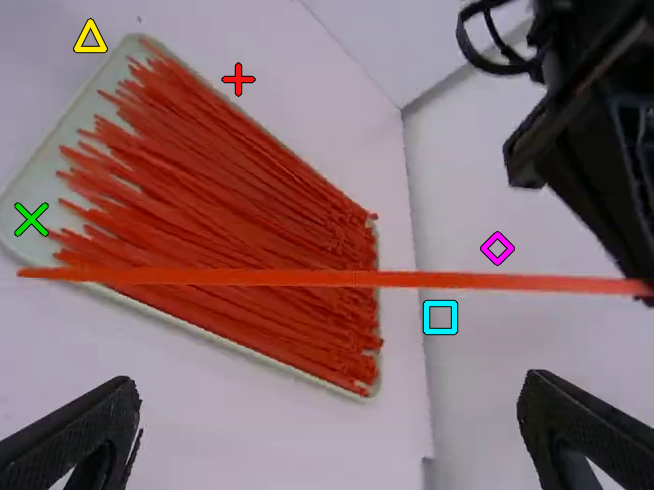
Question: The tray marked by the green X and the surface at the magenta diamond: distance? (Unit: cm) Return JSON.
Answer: {"answer_cm": 55.4}

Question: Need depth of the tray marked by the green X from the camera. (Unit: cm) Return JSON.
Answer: {"answer_cm": 25.4}

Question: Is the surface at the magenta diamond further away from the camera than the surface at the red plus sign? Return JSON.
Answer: {"answer": true}

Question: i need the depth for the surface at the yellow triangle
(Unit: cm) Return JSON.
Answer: {"answer_cm": 34.8}

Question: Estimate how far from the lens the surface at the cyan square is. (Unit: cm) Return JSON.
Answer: {"answer_cm": 59.6}

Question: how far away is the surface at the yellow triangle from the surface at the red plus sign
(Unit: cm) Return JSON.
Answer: {"answer_cm": 16.9}

